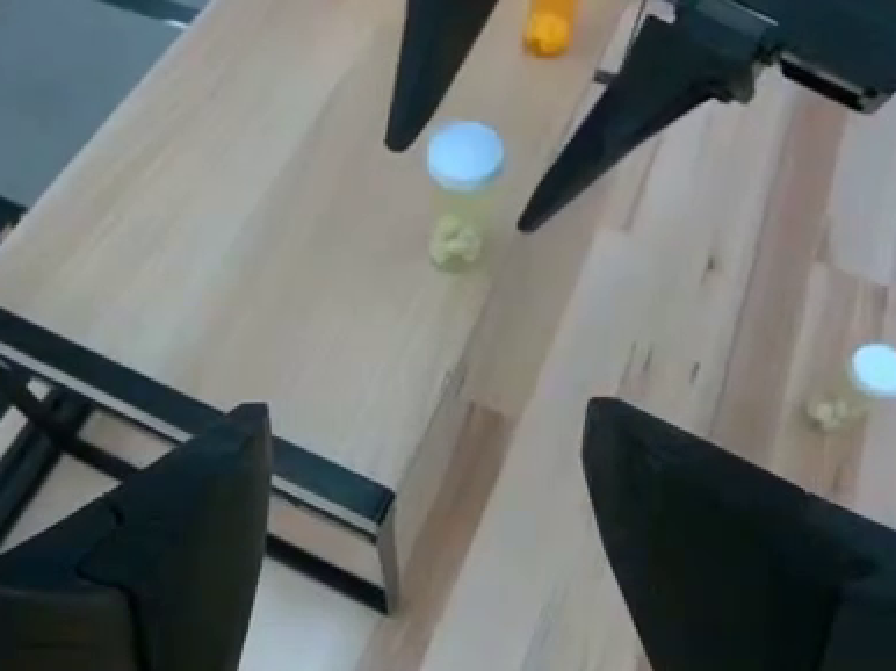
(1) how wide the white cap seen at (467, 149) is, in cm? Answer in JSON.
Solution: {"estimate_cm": 2.5}
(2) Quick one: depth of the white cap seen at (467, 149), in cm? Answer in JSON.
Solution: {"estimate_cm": 25.5}
